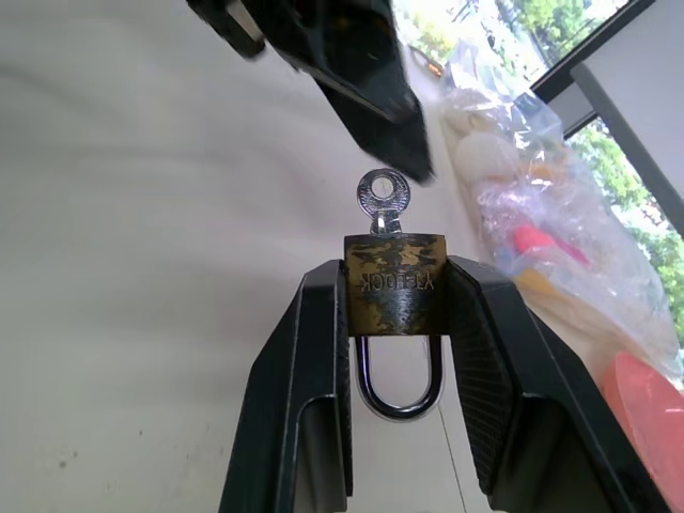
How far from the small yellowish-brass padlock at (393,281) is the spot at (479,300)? 2.4 cm
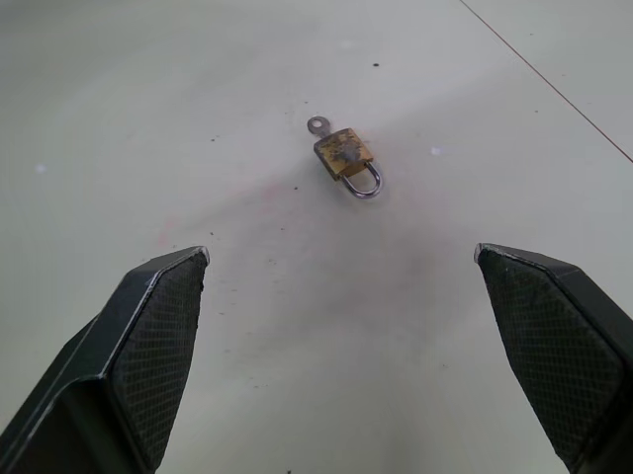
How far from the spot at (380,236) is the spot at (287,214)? 4.6 cm
